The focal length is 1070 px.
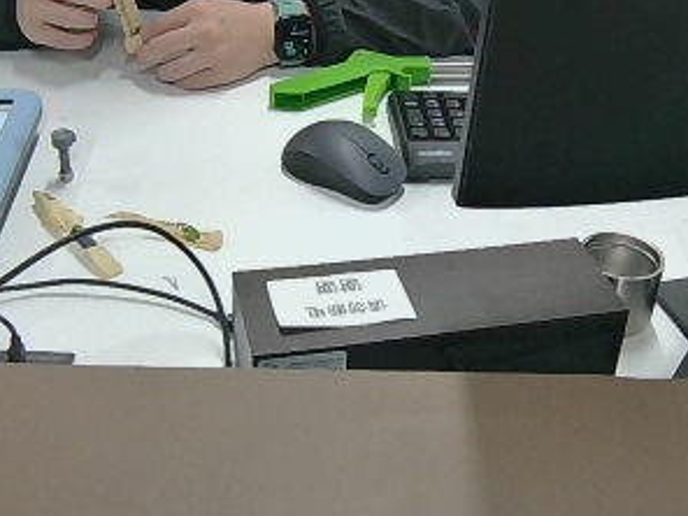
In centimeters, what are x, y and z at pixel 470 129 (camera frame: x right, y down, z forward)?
(6.7, -6.8, 56.2)

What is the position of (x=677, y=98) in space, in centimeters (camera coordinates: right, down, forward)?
(18.1, -8.6, 57.0)

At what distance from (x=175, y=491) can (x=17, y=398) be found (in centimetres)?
9.6

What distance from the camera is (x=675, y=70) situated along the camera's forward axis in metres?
0.56

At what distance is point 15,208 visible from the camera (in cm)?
81.2

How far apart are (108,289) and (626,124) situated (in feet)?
1.21

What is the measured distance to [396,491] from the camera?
18.24 inches

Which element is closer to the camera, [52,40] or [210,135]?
[210,135]

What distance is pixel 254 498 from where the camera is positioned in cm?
45.7

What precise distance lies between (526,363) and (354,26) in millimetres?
487

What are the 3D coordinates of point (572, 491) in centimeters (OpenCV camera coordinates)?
(9.9, 10.1, 46.6)

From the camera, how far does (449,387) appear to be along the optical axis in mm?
518

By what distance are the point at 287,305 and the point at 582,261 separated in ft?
0.63

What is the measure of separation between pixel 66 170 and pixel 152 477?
434mm

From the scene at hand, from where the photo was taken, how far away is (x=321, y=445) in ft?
1.59

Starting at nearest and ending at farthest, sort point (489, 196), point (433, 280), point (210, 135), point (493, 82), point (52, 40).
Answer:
point (493, 82)
point (489, 196)
point (433, 280)
point (210, 135)
point (52, 40)

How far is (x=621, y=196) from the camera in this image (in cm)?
60.6

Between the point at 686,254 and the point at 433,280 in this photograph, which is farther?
the point at 686,254

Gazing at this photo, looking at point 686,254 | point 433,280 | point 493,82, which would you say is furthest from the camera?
point 686,254

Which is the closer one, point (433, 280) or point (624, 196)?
point (624, 196)

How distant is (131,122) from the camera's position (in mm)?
931

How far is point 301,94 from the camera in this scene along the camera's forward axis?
0.96m

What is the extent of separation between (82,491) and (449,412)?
0.546 feet
